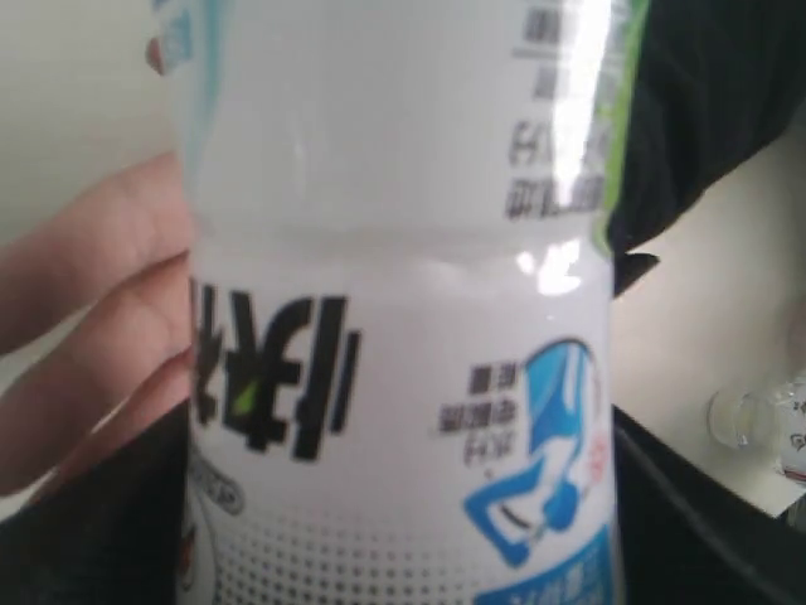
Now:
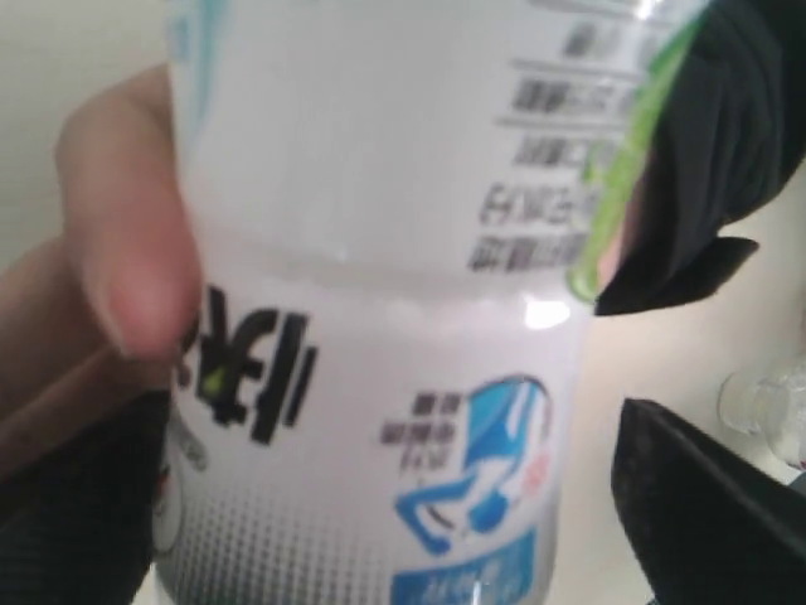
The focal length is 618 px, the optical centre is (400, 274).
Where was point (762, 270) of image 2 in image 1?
[742, 294]
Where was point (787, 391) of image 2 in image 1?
[771, 404]
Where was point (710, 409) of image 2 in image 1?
[701, 425]
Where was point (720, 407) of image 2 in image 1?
[711, 424]
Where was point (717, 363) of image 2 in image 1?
[703, 382]
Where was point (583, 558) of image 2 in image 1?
hidden
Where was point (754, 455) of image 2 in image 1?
[753, 471]
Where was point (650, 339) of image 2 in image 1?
[633, 359]
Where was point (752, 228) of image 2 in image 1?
[726, 255]
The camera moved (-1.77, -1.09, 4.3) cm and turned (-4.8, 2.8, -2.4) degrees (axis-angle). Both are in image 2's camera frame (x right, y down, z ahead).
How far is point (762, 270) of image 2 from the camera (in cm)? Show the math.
In image 1: (742, 294)
Lens distortion: small
Corrected for the turn = (742, 294) rotated by (4.8, -2.8, 2.4) degrees = (703, 256)
Shift in x = 703 - 762 = -59 px
Pixels from centre = 703 - 400 = 303 px
Depth = (focal length * move right - pixels from centre * move ahead) / shift = (618 * (-1.77) - 303 * 4.3) / (-59) = (-1093.86 - 1302.9) / (-59) = -2396.76 / (-59) = 40.6 cm
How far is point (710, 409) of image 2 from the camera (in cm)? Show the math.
In image 1: (701, 425)
Lens distortion: small
Corrected for the turn = (701, 425) rotated by (4.8, -2.8, 2.4) degrees = (654, 380)
Shift in x = 654 - 710 = -56 px
Pixels from centre = 654 - 400 = 254 px
Depth = (focal length * move right - pixels from centre * move ahead) / shift = (618 * (-1.77) - 254 * 4.3) / (-56) = (-1093.86 - 1092.2) / (-56) = -2186.06 / (-56) = 39.0 cm
